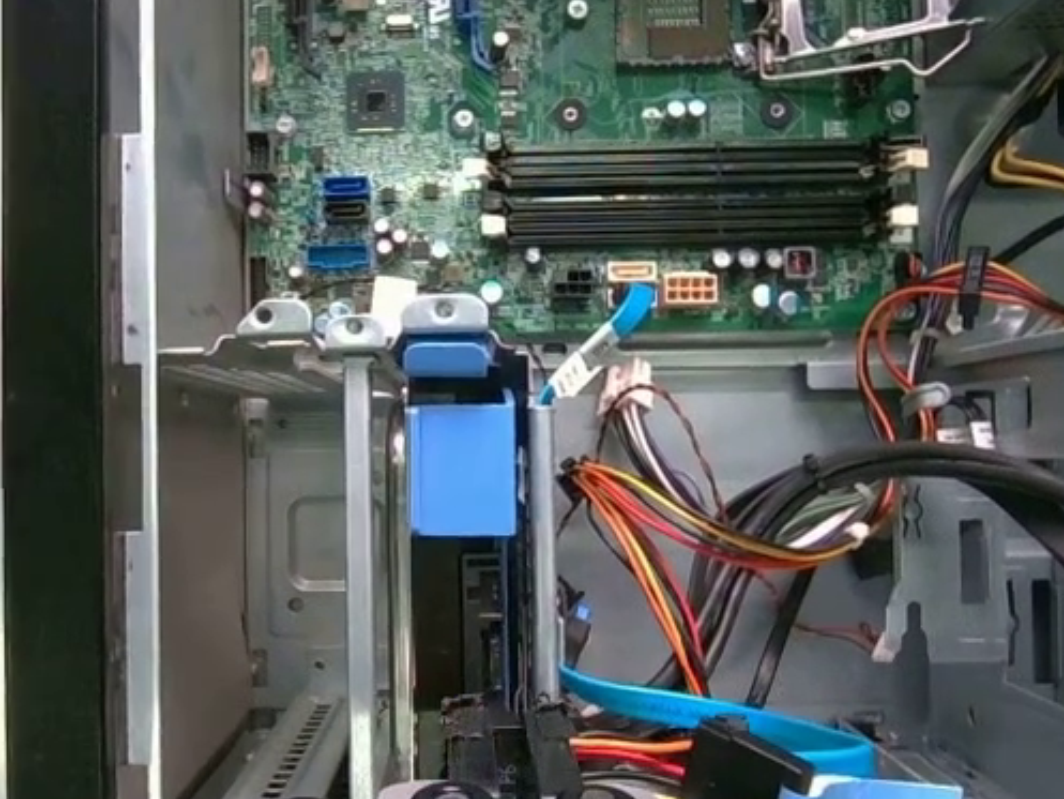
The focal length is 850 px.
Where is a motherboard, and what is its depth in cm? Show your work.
Position in the image: (519, 108)
Endpoints: (249, 123), (917, 123)
Size in the image = 917 − 249 = 668 px
Real size ≈ 24.7 cm
Depth = focal length × real size / size in the image = 850 × 24.7 / 668 = 31.4 cm
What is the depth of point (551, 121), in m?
0.313
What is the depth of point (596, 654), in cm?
32.2
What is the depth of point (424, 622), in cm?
17.6
